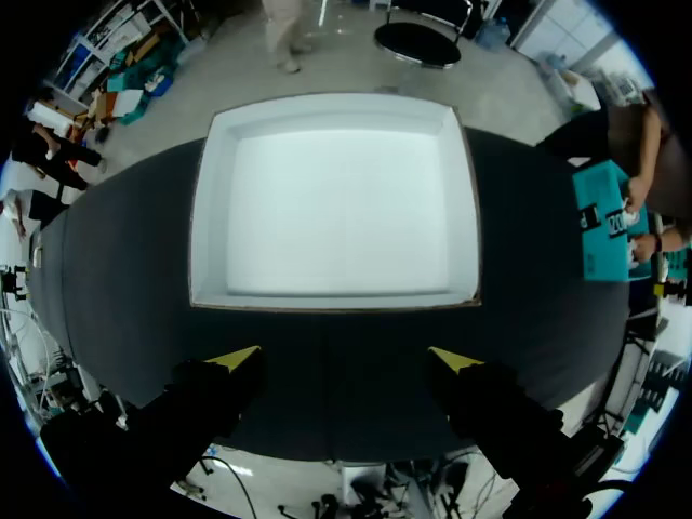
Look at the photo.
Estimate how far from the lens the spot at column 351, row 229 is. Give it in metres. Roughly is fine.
0.35
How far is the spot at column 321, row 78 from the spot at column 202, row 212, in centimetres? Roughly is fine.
140
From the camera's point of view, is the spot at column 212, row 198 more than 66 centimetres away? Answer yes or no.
no
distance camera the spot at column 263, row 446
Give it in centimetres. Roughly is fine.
35
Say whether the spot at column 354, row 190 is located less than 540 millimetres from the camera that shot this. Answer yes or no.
yes
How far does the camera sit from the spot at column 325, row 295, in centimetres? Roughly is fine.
35
